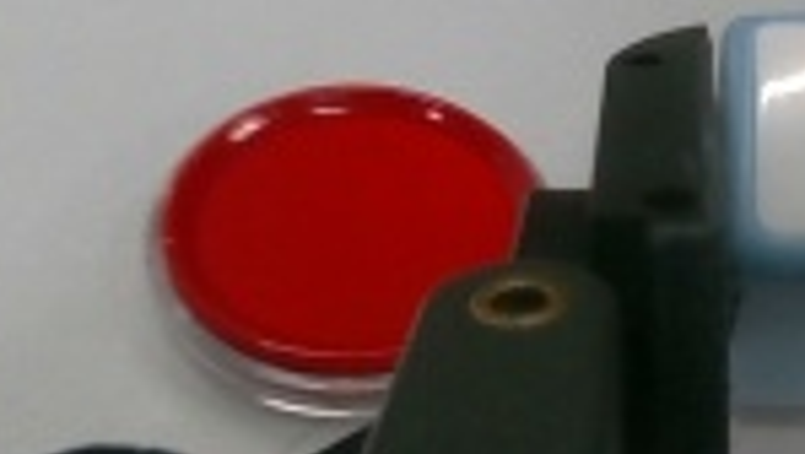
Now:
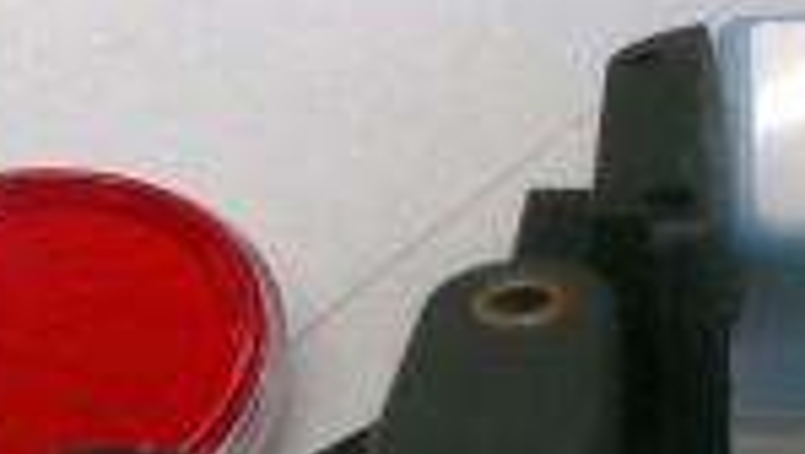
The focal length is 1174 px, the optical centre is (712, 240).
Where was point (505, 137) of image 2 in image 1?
hidden
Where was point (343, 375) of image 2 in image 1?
hidden
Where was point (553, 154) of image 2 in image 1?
hidden
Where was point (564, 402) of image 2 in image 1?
on the gripper
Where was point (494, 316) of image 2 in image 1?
on the gripper
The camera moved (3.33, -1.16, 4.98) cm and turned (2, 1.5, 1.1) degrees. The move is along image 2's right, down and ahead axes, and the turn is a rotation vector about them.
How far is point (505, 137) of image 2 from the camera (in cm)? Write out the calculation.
Same point in image 1: hidden, so can't triangulate
Depth by eye ~ 26.3 cm
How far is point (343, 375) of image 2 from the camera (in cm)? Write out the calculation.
Same point in image 1: hidden, so can't triangulate
Depth by eye ~ 21.0 cm
